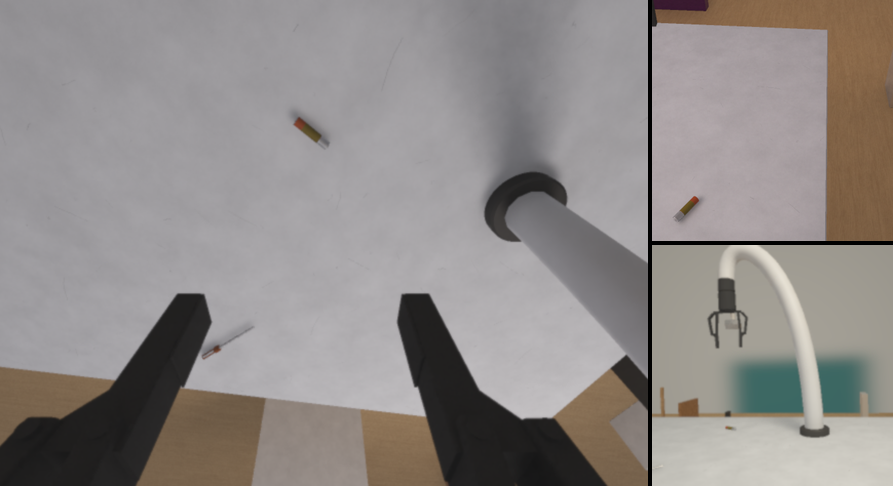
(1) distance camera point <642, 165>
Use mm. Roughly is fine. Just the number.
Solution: 364
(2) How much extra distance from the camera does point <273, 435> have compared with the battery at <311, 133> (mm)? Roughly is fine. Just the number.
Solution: 1310
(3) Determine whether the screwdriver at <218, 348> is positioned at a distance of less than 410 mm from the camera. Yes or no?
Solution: no
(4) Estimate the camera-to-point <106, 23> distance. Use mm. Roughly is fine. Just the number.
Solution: 289
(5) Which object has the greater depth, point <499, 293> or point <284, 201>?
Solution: point <499, 293>
